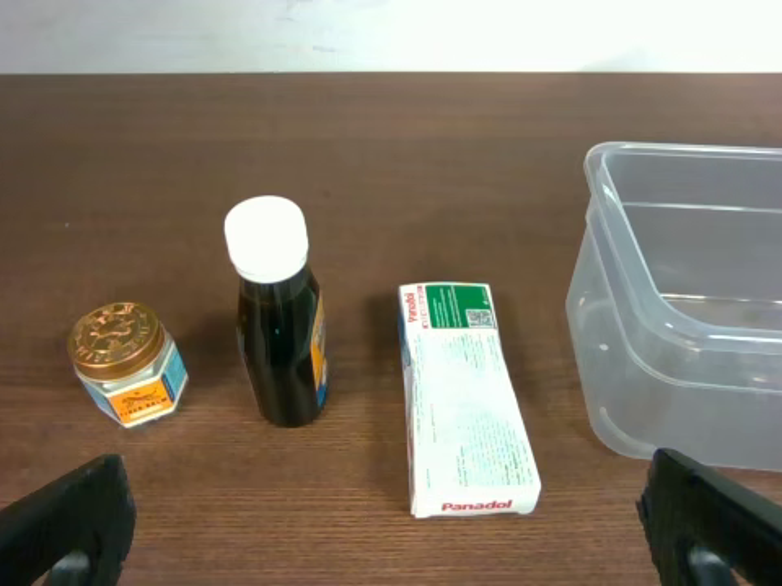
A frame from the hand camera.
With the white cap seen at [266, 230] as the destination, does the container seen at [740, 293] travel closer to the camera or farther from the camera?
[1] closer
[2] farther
[1] closer
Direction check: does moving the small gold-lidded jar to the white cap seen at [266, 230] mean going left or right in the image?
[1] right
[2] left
[1] right
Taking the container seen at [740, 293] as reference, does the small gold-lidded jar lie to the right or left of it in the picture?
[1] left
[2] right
[1] left
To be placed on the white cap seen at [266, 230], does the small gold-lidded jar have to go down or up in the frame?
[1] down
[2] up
[2] up
